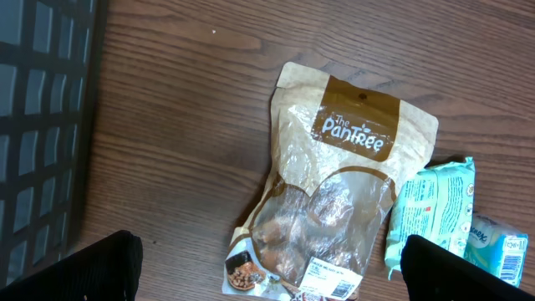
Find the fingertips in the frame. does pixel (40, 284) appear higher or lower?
lower
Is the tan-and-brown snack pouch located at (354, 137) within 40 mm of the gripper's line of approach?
no
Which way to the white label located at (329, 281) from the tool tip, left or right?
right
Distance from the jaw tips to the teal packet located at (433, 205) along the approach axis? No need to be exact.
135 mm
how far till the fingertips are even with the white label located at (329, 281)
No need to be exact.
100 mm
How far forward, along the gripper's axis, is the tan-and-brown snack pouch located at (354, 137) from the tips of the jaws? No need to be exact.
144 mm
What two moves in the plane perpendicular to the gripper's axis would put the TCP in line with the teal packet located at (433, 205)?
right: 156 mm and down: 85 mm
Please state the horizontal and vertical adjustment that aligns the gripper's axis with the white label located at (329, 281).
right: 57 mm and down: 145 mm
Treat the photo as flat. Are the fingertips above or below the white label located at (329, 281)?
above
